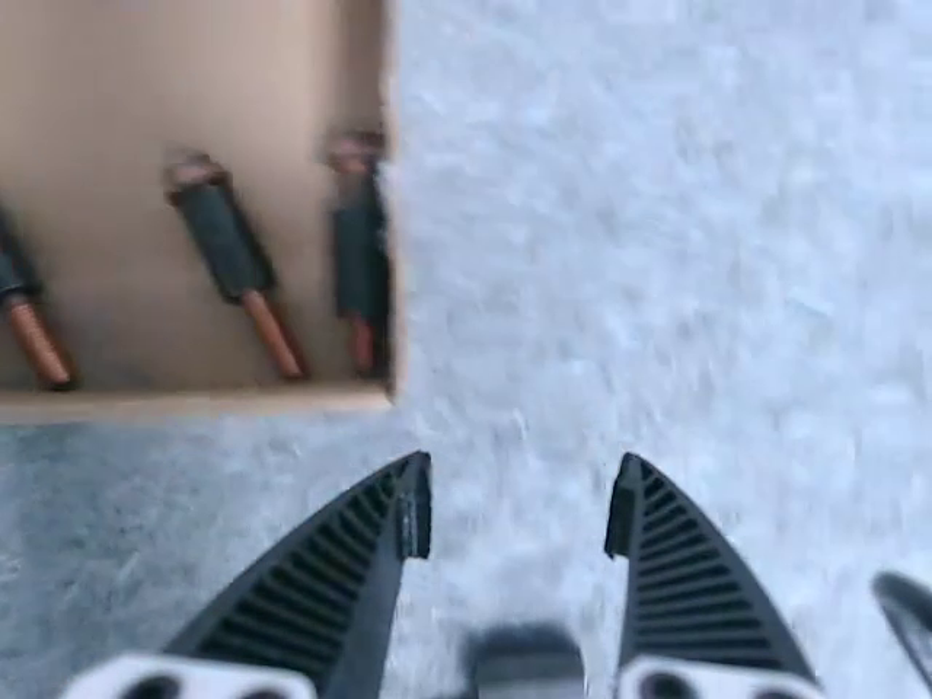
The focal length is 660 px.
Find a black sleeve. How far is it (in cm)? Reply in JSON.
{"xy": [220, 235], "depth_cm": 20.1}
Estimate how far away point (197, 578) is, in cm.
21.6
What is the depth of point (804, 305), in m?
0.219
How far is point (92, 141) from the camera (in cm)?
21.8
